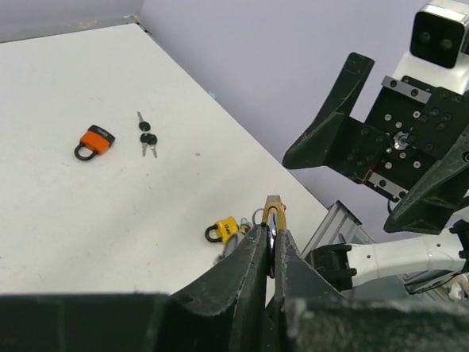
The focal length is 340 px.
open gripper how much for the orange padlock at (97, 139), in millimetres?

43 mm, roughly.

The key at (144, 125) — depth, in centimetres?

It's 71.3 cm away.

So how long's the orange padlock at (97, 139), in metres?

Approximately 0.068 m.

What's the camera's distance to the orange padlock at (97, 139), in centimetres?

Looks like 61.4 cm.

